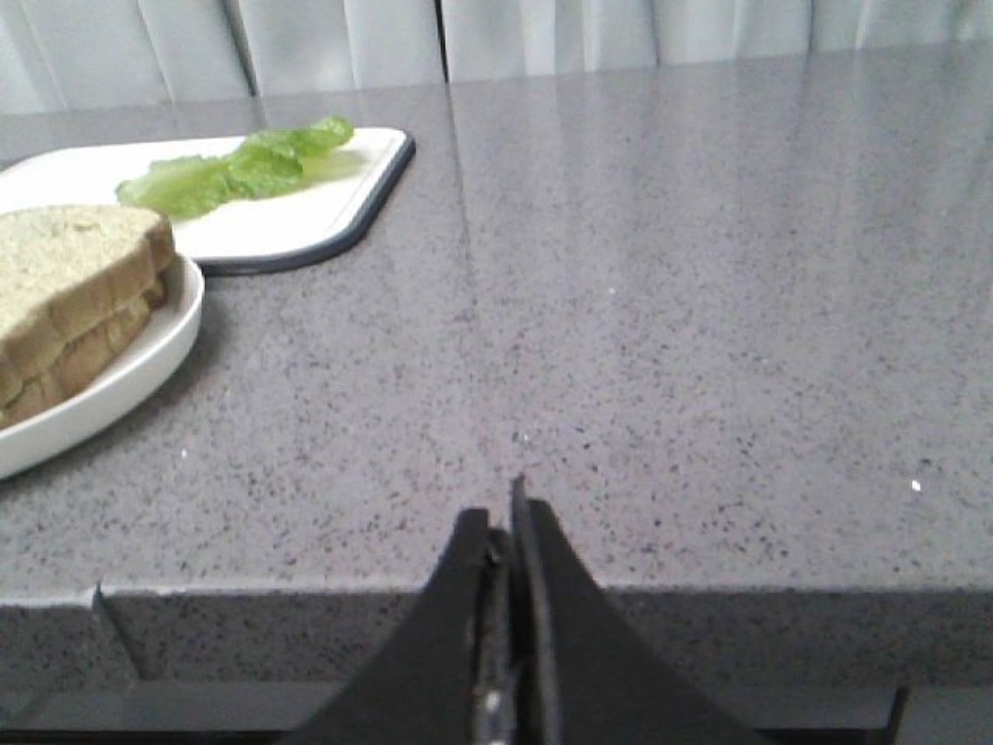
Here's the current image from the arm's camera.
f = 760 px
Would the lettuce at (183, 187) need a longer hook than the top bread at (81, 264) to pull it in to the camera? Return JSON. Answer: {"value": "yes"}
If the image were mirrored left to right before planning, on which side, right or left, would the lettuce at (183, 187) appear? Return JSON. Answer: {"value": "right"}
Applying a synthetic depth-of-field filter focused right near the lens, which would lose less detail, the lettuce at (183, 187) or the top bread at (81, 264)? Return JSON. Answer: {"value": "the top bread"}
